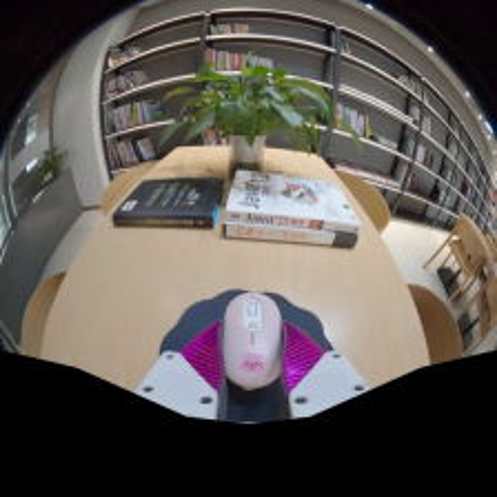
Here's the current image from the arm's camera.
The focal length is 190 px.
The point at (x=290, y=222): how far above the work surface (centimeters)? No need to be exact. approx. 4 cm
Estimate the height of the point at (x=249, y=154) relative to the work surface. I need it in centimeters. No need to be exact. approx. 9 cm
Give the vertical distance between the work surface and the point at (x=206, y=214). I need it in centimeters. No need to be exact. approx. 3 cm
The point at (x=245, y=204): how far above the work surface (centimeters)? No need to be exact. approx. 5 cm
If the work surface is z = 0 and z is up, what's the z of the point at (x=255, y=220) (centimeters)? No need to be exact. approx. 4 cm
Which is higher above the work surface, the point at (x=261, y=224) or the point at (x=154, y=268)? the point at (x=261, y=224)
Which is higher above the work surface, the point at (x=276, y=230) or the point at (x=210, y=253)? the point at (x=276, y=230)
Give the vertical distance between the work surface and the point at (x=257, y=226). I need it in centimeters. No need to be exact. approx. 3 cm
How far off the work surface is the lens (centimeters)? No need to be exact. approx. 24 cm
